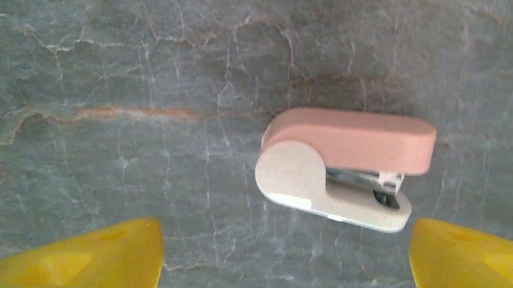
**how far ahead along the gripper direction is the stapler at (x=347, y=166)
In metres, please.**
Around 0.035 m

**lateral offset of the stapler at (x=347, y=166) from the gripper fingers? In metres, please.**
Right: 0.022 m

